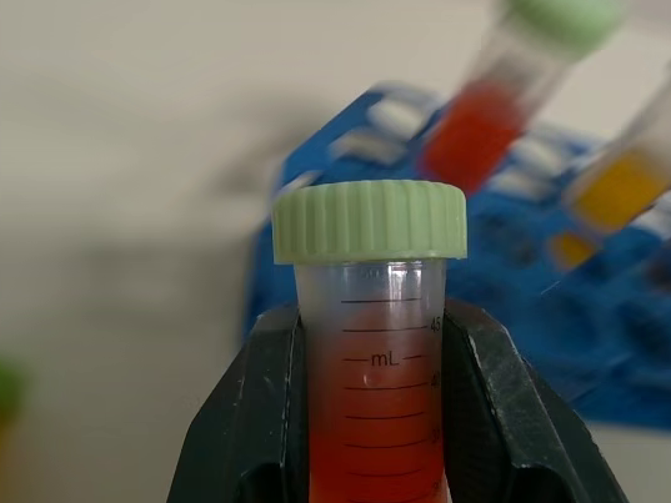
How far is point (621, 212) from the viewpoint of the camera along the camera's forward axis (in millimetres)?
207

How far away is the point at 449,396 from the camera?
0.080 metres

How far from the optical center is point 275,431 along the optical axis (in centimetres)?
6.1

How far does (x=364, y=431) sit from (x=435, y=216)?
0.120 ft

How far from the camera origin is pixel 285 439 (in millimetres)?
61

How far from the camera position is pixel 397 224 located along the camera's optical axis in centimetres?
7.7

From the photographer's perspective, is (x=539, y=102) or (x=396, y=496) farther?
(x=539, y=102)

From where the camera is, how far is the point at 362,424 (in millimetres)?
79

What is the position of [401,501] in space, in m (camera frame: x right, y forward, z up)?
(0.011, 0.079, -0.041)

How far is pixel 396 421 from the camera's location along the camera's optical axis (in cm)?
7.9

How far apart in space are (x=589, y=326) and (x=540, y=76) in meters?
0.089

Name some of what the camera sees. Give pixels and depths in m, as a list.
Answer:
- blue rack (507,244): 0.192 m

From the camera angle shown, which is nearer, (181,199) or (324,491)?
(324,491)

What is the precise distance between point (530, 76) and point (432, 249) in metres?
0.107

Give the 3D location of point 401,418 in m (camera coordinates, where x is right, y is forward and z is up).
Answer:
(0.011, 0.079, -0.027)

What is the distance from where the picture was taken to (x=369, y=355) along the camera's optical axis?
0.079 meters

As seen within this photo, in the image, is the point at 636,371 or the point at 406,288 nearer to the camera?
the point at 406,288
